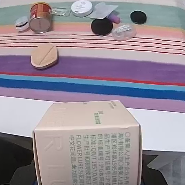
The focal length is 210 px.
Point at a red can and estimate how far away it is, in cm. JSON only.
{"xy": [40, 18], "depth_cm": 49.2}
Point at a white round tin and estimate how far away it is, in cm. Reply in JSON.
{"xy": [82, 8], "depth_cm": 53.5}
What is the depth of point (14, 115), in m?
0.45
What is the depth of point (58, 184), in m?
0.09
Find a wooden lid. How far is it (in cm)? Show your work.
Pixel: (44, 56)
Endpoints: (30, 58), (58, 53)
Span in pixels = √((58 − 30)² + (58 − 53)²) = 28 px
True span ≈ 6.7 cm
Distance = focal length × true span ÷ span in pixels = 210 × 6.7 ÷ 28 = 50.2 cm
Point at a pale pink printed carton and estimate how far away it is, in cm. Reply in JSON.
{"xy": [89, 164], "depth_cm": 8.5}
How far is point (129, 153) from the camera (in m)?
0.09
